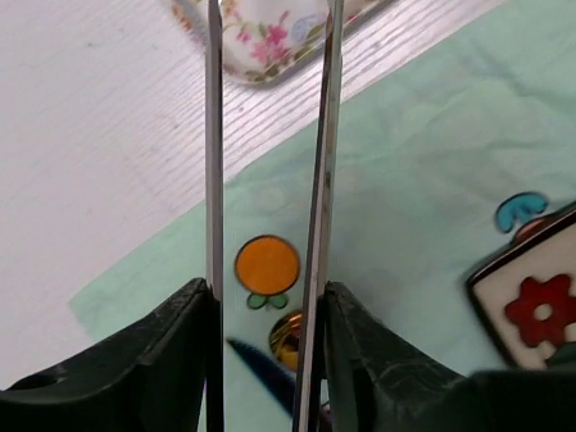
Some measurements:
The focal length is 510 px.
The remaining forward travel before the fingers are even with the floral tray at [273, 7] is 15.9 cm.
